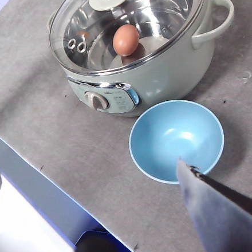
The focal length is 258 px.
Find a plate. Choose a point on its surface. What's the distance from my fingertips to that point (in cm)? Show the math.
Where the fingertips would meet: at (91, 170), depth ≈ 13.4 cm
Plate: at (177, 140), depth ≈ 38.9 cm
Forward = object depth − fingertip depth = 38.9 − 13.4 = 25.5 cm
Right of the fingertips ≈ 12.9 cm
Down from the fingertips ≈ 0.4 cm
Straight-line distance = √(forward² + right² + down²) = √(25.5² + 12.9² + 0.4²) = 28.6 cm
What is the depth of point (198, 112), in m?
0.354
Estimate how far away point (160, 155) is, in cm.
38.7
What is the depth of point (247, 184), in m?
0.331
